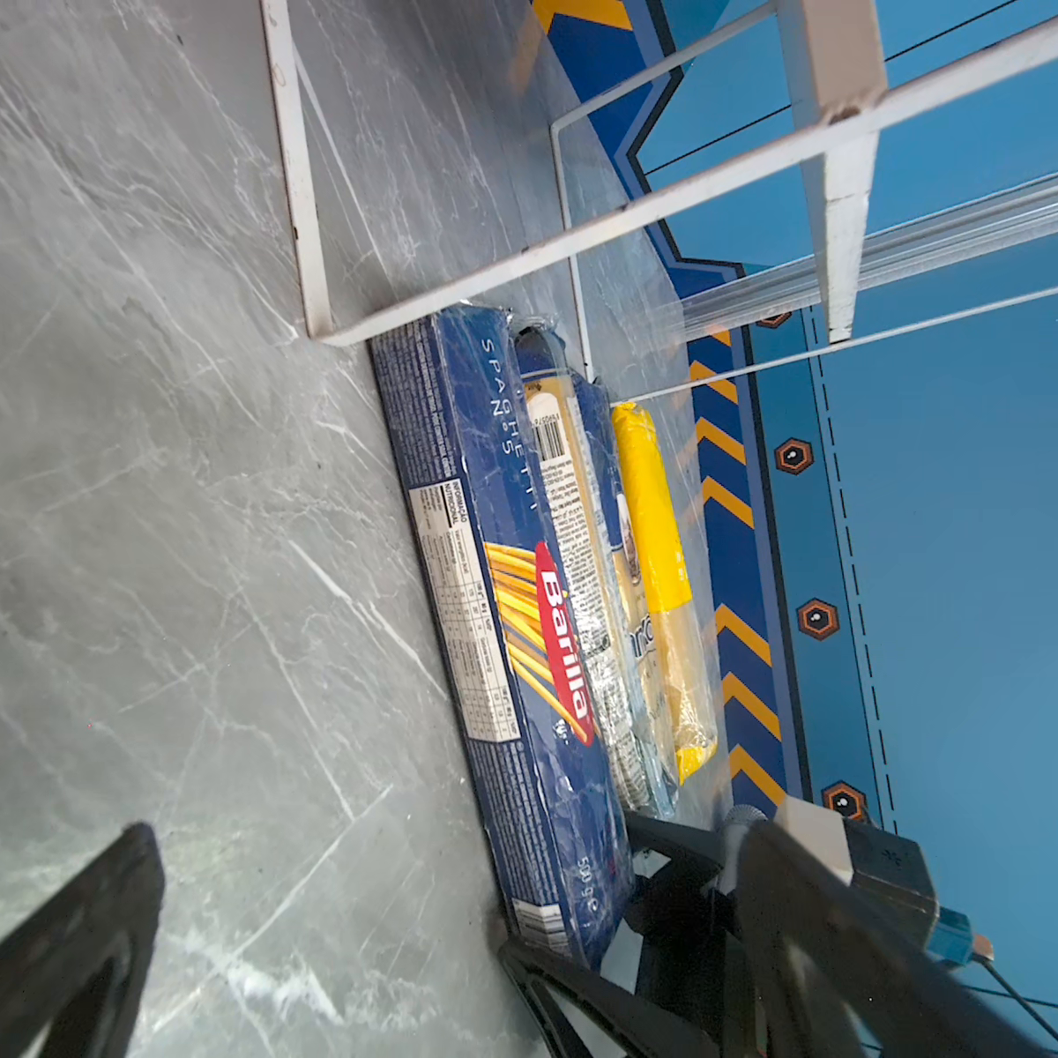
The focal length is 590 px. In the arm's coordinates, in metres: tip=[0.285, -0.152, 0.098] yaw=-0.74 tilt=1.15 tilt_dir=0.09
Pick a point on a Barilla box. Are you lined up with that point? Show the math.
Barilla box: at (453, 402)
Spot straight below the gripper: (141, 811)
Error right in the picture: about 0.078 m
Error up in the picture: about 0.120 m
Picture right, in the arm's axes = (cos(yaw), sin(yaw)) = (cos(-0.74), sin(-0.74)) = (0.738, -0.674)
Picture up, in the arm's axes = (-sin(yaw), cos(yaw)) = (0.674, 0.738)
Move = error right * picture right + error up * picture up = 0.078 * (0.738, -0.674) + 0.120 * (0.674, 0.738) = (0.138, 0.036) m
Goal = tip + move = (0.285, -0.152) + (0.138, 0.036) = (0.423, -0.116) m
Length of the move = sqrt(0.138^2 + 0.036^2) = 0.143 m
Lined up (within 0.02 m)? 0.143 >= 0.02, so no
